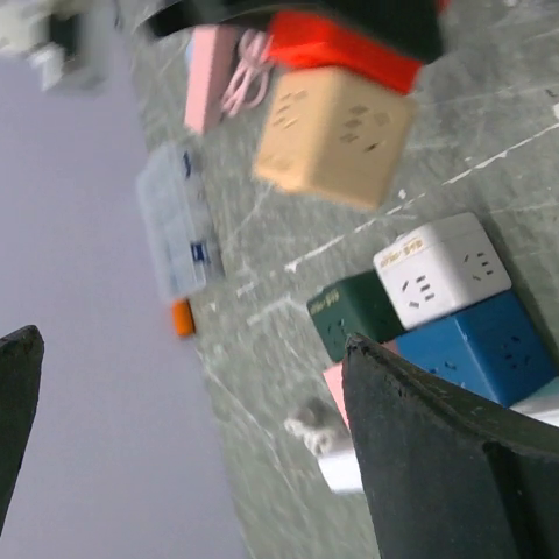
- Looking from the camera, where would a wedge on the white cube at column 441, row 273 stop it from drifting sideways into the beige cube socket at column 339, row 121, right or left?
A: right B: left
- B
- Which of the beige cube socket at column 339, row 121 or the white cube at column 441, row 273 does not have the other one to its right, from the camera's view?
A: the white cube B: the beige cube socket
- A
